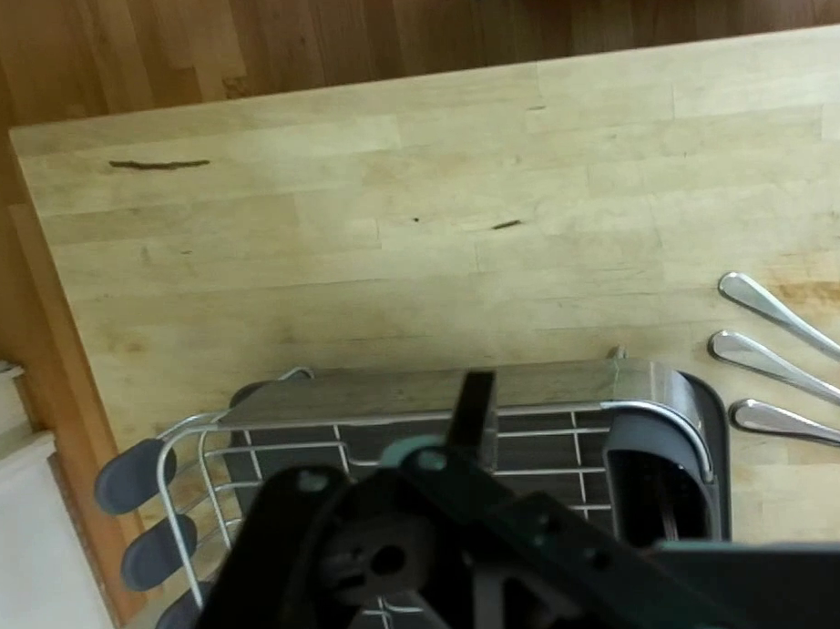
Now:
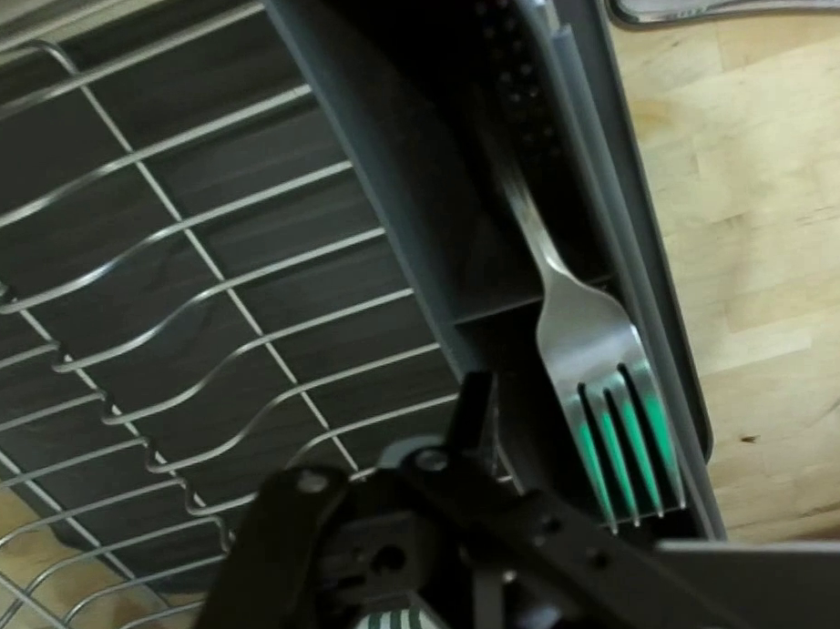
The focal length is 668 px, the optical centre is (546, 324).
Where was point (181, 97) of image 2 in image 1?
hidden
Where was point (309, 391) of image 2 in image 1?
hidden
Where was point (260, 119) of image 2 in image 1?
[529, 436]
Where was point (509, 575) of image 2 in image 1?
on the gripper
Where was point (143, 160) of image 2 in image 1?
hidden
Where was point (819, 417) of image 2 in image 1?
out of view
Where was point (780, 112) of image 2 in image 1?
[818, 494]
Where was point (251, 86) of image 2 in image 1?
[532, 420]
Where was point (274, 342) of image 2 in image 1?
hidden
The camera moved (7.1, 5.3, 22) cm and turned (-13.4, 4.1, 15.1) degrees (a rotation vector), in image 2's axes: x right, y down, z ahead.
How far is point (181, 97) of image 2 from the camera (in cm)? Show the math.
Same point in image 1: hidden, so can't triangulate
Depth by eye ~ 25.4 cm
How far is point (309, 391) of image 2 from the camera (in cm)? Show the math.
Same point in image 1: hidden, so can't triangulate
Depth by eye ~ 32.6 cm
